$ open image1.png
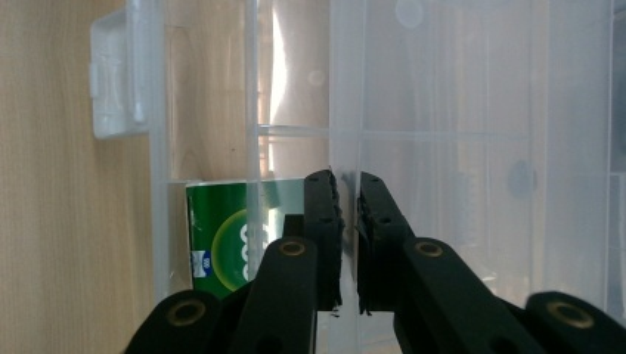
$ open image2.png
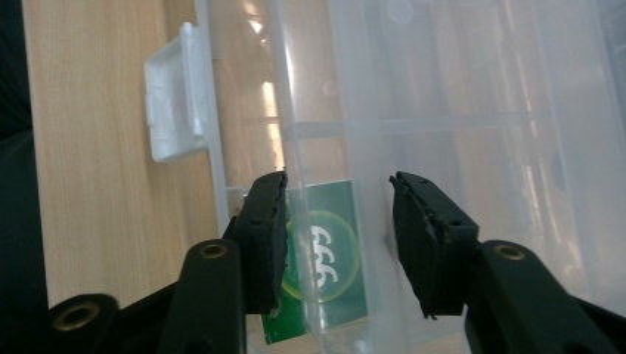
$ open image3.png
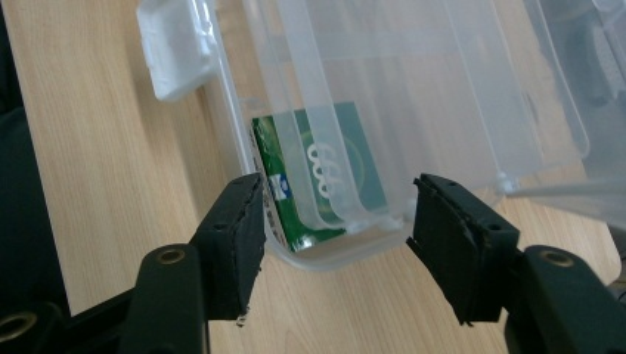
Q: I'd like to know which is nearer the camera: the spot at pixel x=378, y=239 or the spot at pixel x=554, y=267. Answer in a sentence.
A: In the depth comparison of the spot at pixel x=378, y=239 and the spot at pixel x=554, y=267, the closer one is the spot at pixel x=554, y=267.
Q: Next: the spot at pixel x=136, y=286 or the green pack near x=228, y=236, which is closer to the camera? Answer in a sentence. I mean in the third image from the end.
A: When the spot at pixel x=136, y=286 and the green pack near x=228, y=236 are compared by distance to the camera, the closer is the green pack near x=228, y=236.
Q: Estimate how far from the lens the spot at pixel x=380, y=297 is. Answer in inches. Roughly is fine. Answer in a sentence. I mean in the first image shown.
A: Along the camera's viewing axis, the spot at pixel x=380, y=297 is 3 inches out.
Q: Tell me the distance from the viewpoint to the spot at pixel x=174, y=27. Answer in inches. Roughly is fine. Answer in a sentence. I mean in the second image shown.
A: The distance from the camera to the spot at pixel x=174, y=27 is 10 inches.
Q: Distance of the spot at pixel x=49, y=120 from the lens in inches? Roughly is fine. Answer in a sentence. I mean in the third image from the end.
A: Relative to the camera, the spot at pixel x=49, y=120 sits at a depth of 9 inches.
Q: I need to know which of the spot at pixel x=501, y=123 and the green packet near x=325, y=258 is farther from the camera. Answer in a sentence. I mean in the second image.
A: Between the spot at pixel x=501, y=123 and the green packet near x=325, y=258, the one lying at greater depth is the spot at pixel x=501, y=123.
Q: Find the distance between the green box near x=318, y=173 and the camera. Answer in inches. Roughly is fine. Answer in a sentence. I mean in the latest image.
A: Along the camera's viewing axis, the green box near x=318, y=173 is 8 inches out.
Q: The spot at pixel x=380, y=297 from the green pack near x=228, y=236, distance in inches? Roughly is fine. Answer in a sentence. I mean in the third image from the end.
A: The segment joining the spot at pixel x=380, y=297 and the green pack near x=228, y=236 has a length of 5 inches.
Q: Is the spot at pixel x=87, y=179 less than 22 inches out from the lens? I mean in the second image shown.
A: yes
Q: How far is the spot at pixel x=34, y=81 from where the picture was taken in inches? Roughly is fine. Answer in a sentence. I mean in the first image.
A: By my estimate, the spot at pixel x=34, y=81 is 8 inches from the camera.
